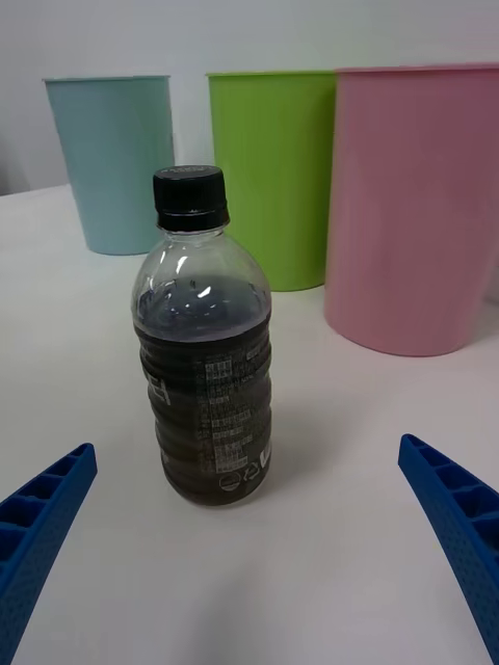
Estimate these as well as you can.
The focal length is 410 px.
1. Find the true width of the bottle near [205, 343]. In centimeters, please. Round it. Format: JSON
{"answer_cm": 6}
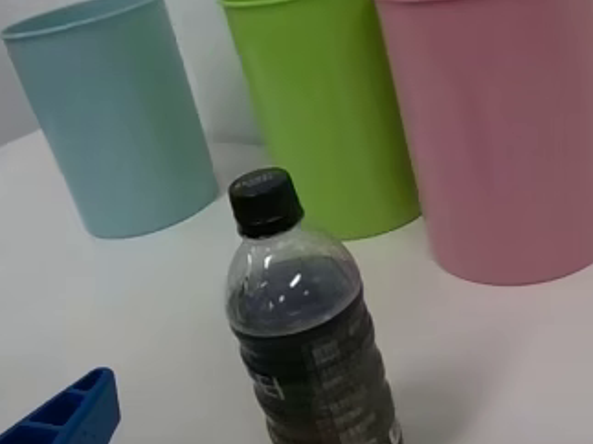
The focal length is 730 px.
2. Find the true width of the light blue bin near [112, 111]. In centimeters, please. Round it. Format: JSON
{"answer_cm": 15}
